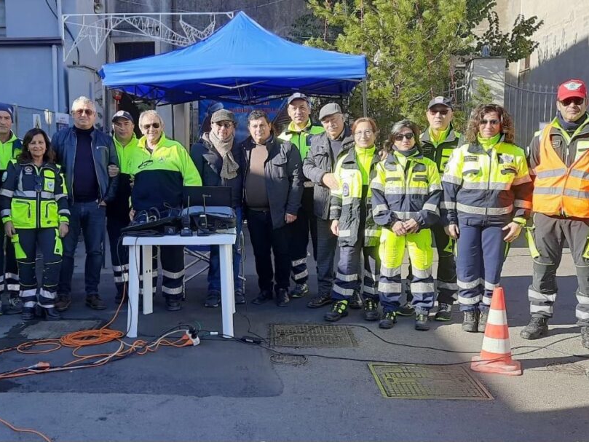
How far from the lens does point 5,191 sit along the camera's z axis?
542cm

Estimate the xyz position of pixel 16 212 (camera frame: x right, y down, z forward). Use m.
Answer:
(-2.66, -0.08, 5.41)

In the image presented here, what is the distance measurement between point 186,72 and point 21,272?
2.99 metres

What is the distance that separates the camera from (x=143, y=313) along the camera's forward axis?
5.71m

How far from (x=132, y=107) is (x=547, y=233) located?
11.4m

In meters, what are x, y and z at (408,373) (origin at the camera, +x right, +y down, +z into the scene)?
(0.86, 1.15, 4.41)

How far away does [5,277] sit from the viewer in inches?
233

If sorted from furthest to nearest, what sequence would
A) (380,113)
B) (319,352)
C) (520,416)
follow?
1. (380,113)
2. (319,352)
3. (520,416)

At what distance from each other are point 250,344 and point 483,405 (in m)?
1.94

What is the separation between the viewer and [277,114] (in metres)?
10.8

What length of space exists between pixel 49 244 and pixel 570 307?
5.38 m

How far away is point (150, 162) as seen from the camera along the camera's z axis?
5.75 meters

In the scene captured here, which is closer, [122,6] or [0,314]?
[0,314]

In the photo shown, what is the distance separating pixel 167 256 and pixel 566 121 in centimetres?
386

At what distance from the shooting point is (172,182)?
19.0 ft

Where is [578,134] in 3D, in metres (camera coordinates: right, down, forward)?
(2.33, -0.71, 4.84)

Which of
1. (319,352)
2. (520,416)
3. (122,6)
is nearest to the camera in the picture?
(520,416)

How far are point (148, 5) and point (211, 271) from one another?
1254 centimetres

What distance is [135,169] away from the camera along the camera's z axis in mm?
5835

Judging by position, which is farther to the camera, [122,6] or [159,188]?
[122,6]

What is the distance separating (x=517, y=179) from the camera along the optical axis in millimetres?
5126

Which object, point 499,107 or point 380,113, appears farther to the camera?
point 380,113

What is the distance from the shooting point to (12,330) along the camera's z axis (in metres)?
5.19
